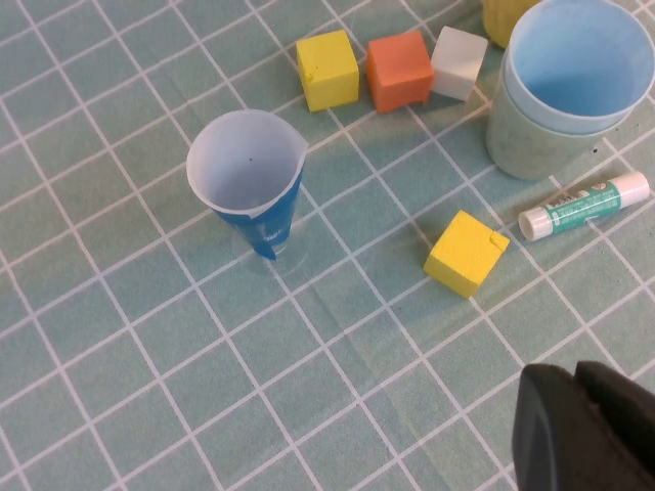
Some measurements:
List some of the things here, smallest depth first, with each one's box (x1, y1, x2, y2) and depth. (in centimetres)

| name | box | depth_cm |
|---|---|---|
| light blue cup | [186, 109, 308, 261] | 33.8 |
| yellow cube | [424, 211, 510, 298] | 37.0 |
| light blue cup | [504, 0, 655, 135] | 38.6 |
| glue stick | [518, 172, 650, 240] | 39.8 |
| orange cube | [366, 31, 435, 113] | 40.8 |
| yellow cube | [297, 30, 359, 111] | 41.1 |
| white cube | [431, 27, 488, 101] | 42.0 |

